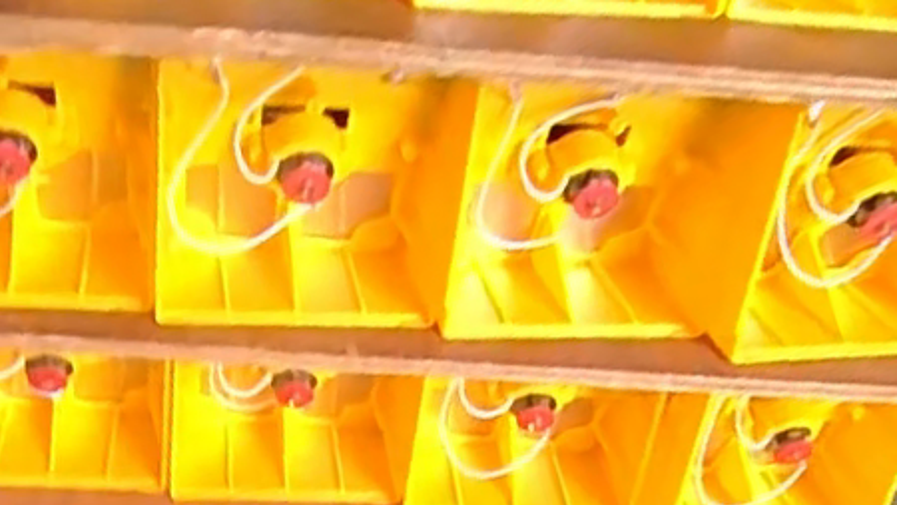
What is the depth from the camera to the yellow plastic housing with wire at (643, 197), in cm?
34.4
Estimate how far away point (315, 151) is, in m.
0.308
